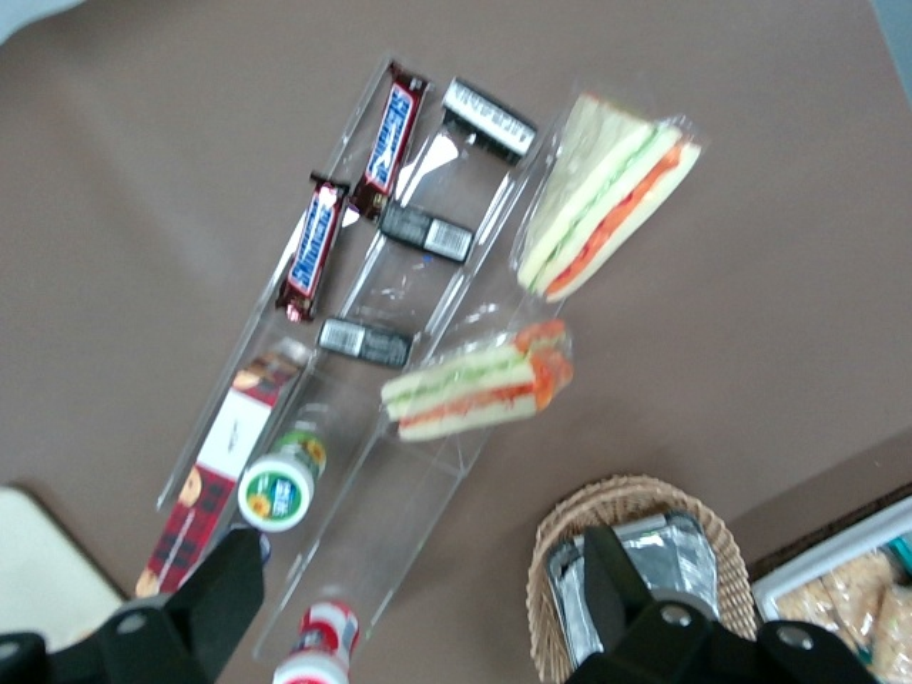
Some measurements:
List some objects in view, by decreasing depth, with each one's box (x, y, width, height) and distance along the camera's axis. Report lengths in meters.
1. white tray: [0, 486, 124, 165], 0.608 m
2. clear plastic tray: [160, 60, 399, 603], 0.601 m
3. packaged brown food: [775, 579, 80, 69], 0.593 m
4. packaged brown food: [821, 550, 72, 101], 0.588 m
5. wicker basket: [527, 476, 230, 207], 0.582 m
6. white tray: [752, 497, 160, 123], 0.576 m
7. silver foil packet: [546, 512, 172, 156], 0.544 m
8. brown candy bar: [276, 174, 73, 148], 0.523 m
9. brown candy bar: [351, 61, 78, 158], 0.512 m
10. white lidded bottle: [272, 601, 87, 83], 0.428 m
11. white lidded bottle: [238, 425, 88, 108], 0.424 m
12. wrapped sandwich: [382, 319, 191, 121], 0.334 m
13. wrapped sandwich: [517, 94, 184, 207], 0.331 m

